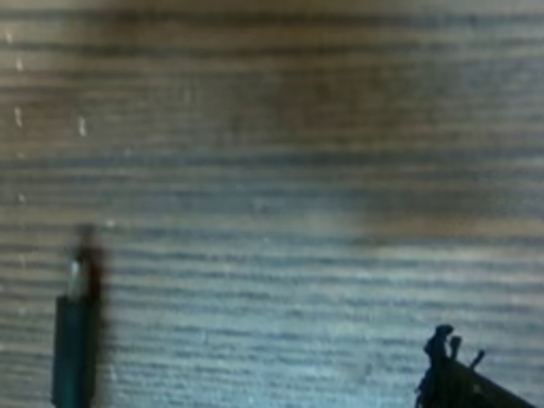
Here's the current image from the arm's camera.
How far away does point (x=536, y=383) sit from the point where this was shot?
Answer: approx. 140 mm
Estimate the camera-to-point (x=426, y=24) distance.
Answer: approx. 120 mm
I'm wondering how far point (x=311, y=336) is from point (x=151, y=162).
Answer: approx. 45 mm
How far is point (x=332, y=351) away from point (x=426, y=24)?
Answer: approx. 63 mm
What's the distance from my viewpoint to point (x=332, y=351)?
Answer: approx. 140 mm
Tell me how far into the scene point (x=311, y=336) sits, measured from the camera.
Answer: approx. 139 mm
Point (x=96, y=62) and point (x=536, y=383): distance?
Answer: approx. 99 mm
